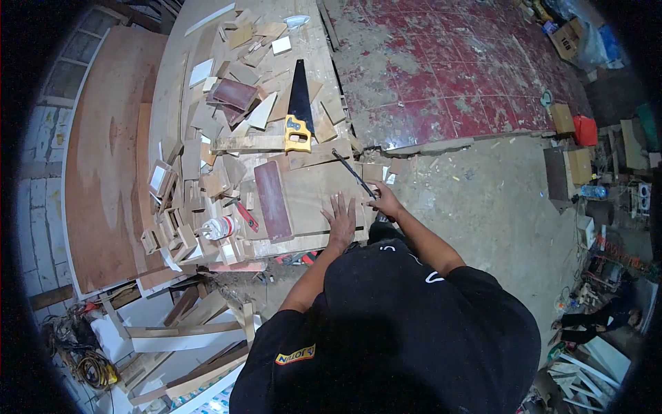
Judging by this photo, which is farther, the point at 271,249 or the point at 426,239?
the point at 271,249

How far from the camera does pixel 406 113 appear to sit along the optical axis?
1217 millimetres

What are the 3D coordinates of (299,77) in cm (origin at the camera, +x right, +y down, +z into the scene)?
(-17.0, -53.6, 69.4)

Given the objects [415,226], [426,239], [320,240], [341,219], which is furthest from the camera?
[320,240]

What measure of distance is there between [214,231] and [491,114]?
178.2cm

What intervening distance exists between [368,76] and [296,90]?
77.8 centimetres

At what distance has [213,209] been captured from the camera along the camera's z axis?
77.5cm

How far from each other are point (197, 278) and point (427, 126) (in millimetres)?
2280

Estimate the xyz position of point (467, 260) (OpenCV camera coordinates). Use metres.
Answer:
(0.951, 0.350, 1.385)

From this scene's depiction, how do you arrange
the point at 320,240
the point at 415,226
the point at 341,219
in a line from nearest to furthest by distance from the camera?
the point at 415,226
the point at 341,219
the point at 320,240

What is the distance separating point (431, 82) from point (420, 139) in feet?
1.467

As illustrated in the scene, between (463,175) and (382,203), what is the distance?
1.029m

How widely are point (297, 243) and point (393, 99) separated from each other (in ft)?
3.570

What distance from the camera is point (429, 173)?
1358mm

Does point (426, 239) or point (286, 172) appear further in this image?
point (286, 172)

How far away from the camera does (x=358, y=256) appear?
0.443 m

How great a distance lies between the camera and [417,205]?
4.565 feet

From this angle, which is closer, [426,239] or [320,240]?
[426,239]

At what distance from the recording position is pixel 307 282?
0.474m

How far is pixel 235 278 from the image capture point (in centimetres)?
165.1

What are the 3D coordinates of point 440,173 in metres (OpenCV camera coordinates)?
(0.684, -0.283, 1.354)

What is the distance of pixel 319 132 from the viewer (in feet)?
2.289

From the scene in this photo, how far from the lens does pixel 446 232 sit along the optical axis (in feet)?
4.568
